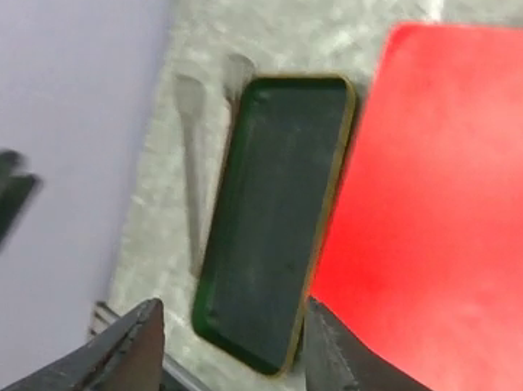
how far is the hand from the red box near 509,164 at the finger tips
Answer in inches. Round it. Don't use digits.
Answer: Eleven inches.
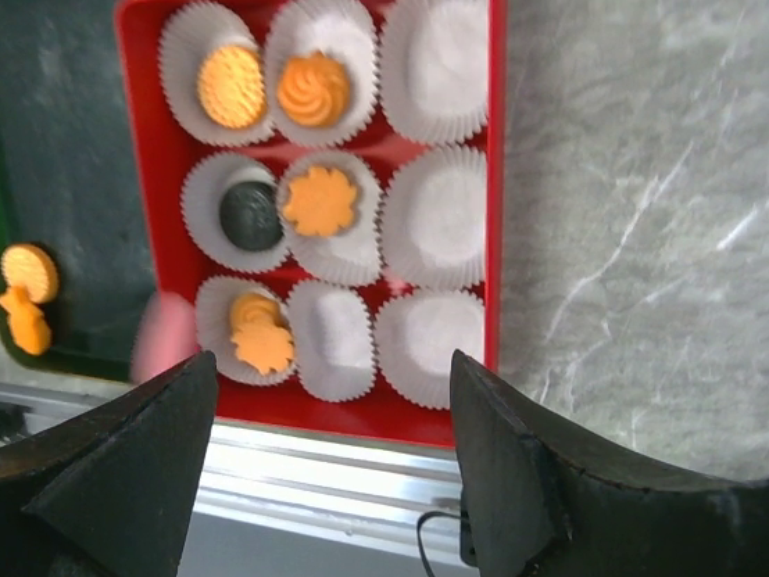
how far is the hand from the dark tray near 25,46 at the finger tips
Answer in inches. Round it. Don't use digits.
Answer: Fifteen inches.
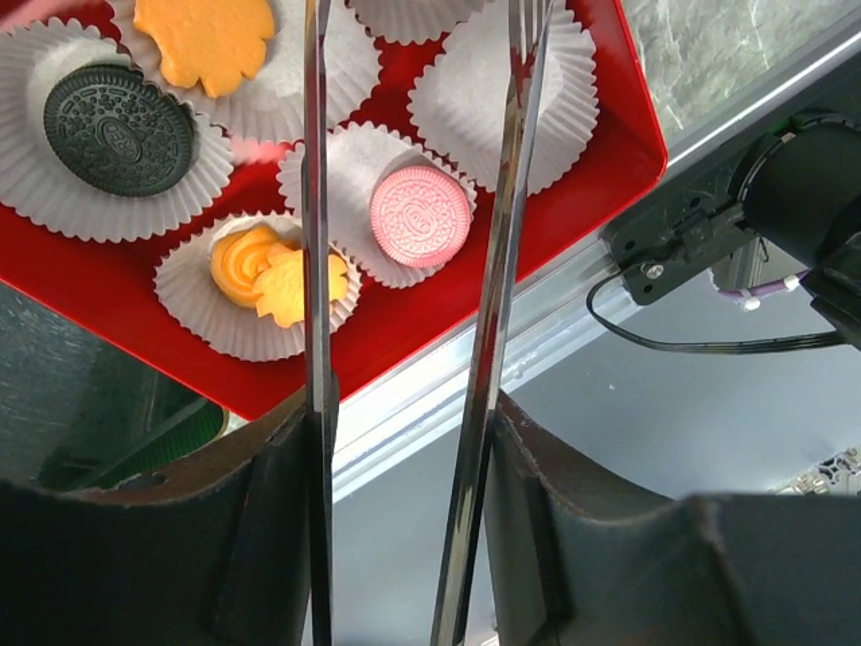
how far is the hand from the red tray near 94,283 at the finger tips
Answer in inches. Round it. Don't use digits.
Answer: Five inches.
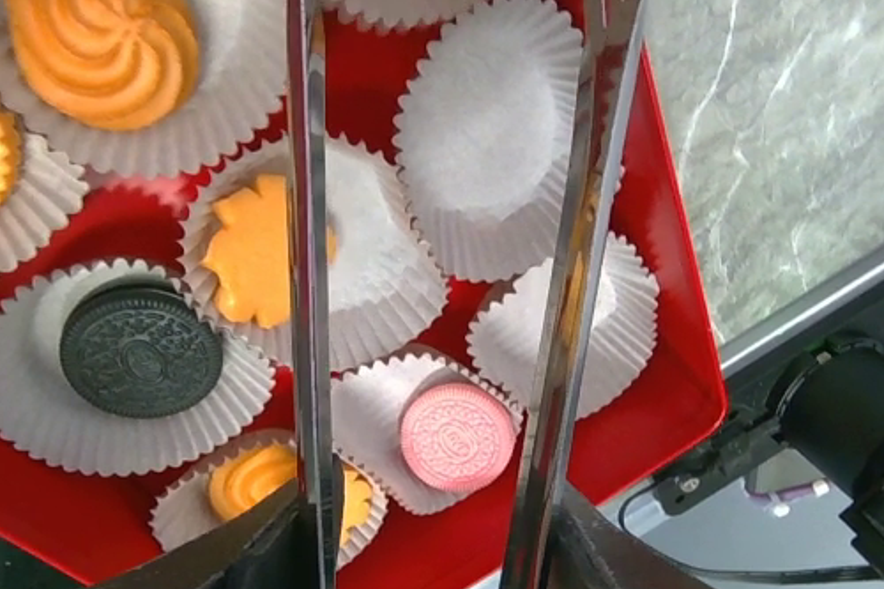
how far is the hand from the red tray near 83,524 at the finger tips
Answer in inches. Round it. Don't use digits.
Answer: Five inches.
